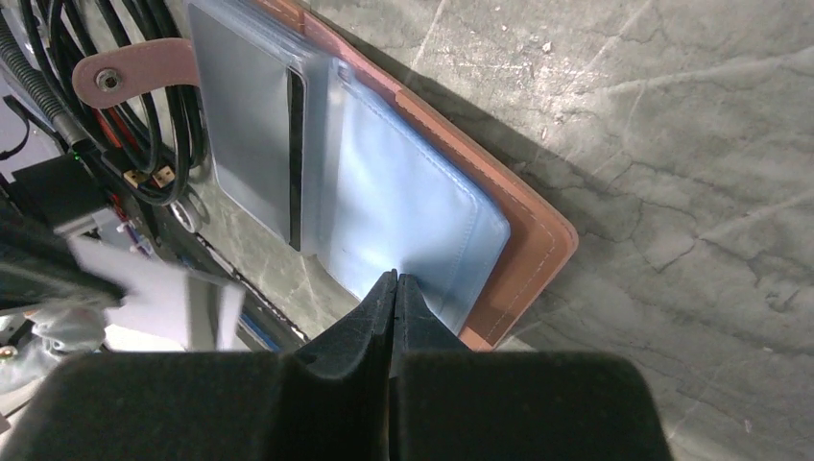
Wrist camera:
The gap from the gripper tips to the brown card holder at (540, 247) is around 6.3cm.
